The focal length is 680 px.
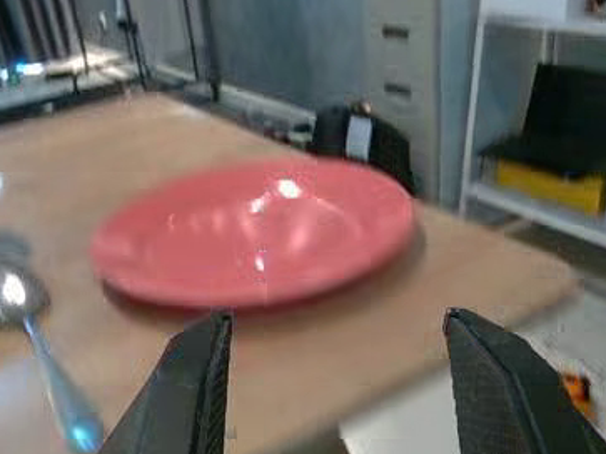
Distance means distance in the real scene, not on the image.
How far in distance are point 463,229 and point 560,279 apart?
0.075 m

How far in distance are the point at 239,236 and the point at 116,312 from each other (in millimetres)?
101

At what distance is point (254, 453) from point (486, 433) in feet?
0.627

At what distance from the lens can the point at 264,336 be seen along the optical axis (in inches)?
13.26

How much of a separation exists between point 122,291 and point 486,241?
0.217 meters

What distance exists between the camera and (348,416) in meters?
0.280

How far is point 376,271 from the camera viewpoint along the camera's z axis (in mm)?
379

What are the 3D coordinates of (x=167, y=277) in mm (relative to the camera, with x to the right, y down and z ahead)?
(-77, 29, 379)

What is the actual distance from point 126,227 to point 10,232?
10.7 centimetres

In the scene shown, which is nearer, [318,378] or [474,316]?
[474,316]

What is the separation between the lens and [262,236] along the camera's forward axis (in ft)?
1.425

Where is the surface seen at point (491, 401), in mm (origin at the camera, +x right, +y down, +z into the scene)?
(24, 22, 87)

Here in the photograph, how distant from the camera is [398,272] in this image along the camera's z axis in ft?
1.242

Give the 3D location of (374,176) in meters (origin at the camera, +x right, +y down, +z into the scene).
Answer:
(0.051, -0.036, 0.488)

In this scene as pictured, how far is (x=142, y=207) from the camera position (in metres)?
0.468

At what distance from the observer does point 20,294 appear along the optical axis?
379mm

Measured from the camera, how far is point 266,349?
327 mm

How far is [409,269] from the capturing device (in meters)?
0.381

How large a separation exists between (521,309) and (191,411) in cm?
28.6
